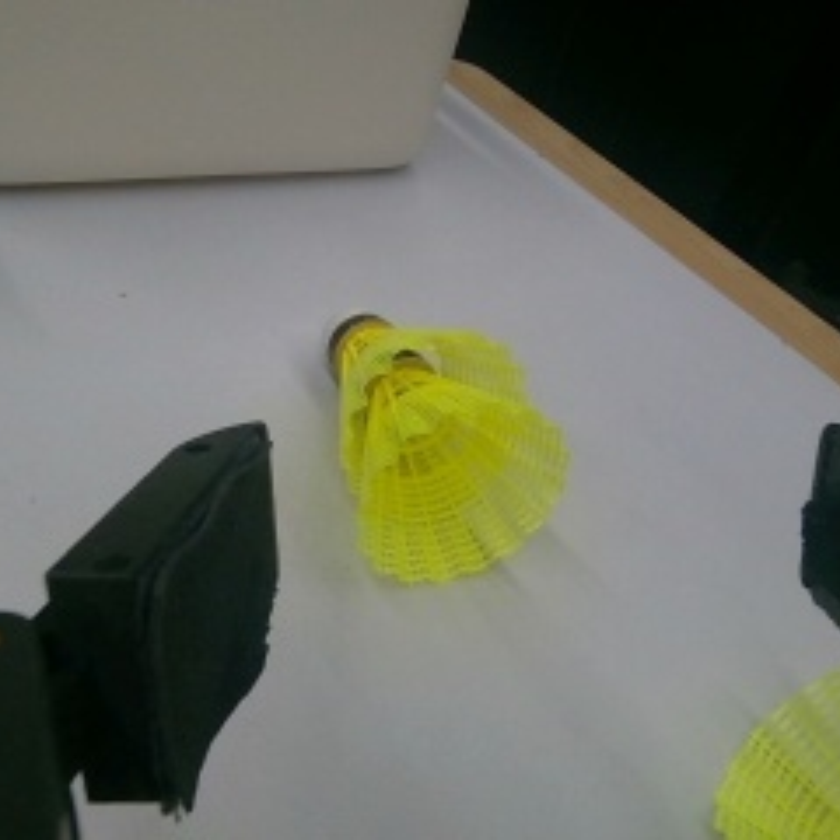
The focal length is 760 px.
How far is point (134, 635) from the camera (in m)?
0.06
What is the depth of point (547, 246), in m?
0.40
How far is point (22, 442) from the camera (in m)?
0.22
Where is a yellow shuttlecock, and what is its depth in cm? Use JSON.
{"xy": [453, 449], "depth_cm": 24.8}
